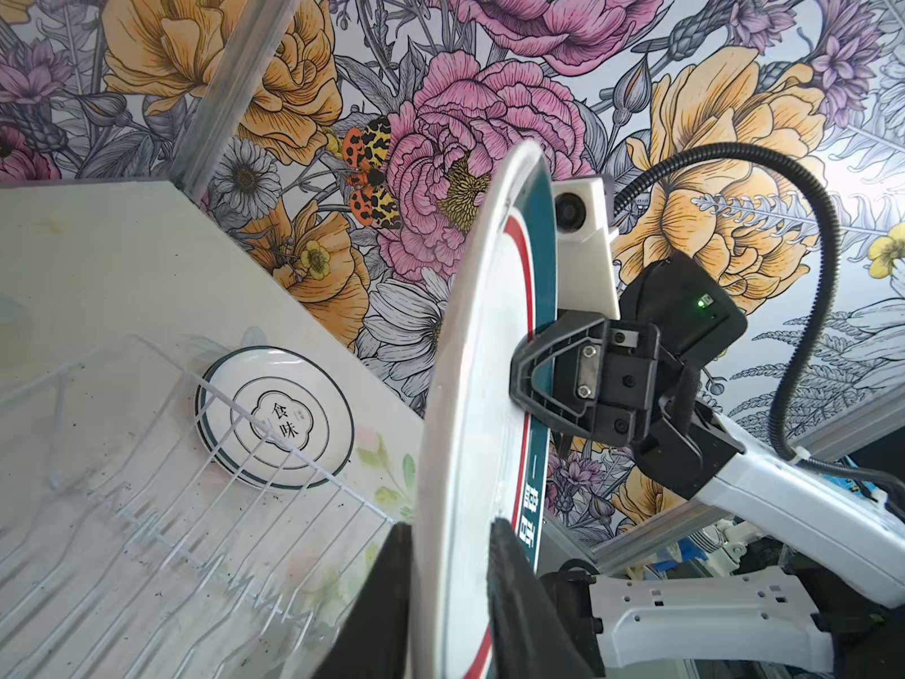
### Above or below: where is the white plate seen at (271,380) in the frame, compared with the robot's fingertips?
above

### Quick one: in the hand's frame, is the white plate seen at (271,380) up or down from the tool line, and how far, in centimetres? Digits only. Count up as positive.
-17.7

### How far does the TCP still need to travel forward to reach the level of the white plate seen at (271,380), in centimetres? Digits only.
33.2

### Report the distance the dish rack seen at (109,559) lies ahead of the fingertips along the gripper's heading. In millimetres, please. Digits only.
127

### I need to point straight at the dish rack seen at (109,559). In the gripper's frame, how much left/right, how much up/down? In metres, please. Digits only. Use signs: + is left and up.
(0.258, -0.190)

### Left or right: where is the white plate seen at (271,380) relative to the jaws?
left

